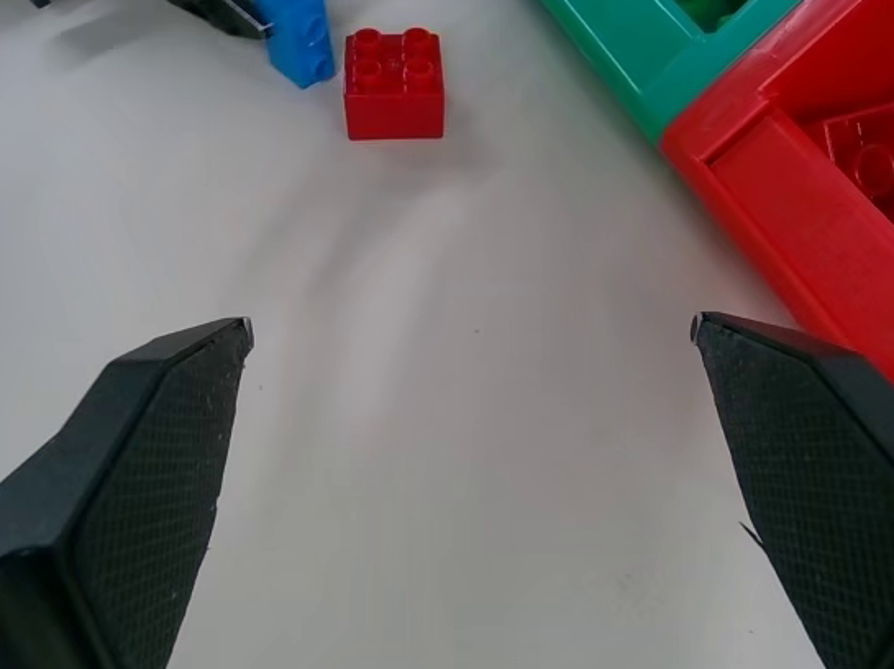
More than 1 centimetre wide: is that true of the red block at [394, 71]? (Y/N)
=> Y
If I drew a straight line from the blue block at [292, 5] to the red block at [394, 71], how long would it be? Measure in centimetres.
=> 3.7 centimetres
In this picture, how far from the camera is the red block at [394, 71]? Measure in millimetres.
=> 207 millimetres
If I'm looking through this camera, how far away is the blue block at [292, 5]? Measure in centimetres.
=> 20.2 centimetres
